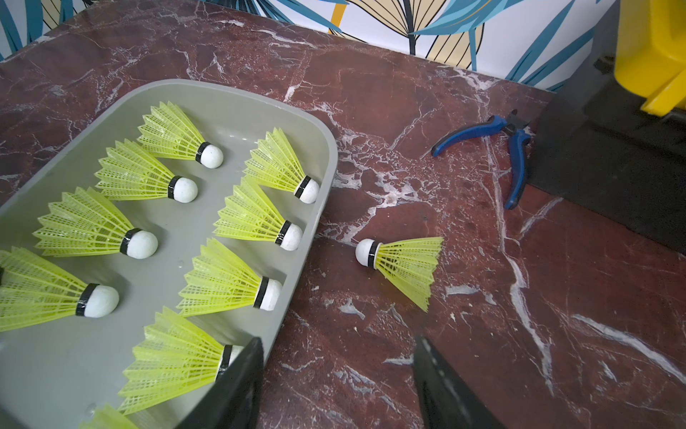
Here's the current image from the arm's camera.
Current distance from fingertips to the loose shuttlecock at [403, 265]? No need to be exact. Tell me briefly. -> Looks like 5 inches.
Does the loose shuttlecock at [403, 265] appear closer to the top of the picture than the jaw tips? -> Yes.
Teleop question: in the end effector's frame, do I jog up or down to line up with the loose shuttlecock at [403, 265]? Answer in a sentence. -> Move the gripper down.
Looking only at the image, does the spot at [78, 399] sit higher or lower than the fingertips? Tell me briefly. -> In the image, the spot at [78, 399] appears lower than the fingertips.
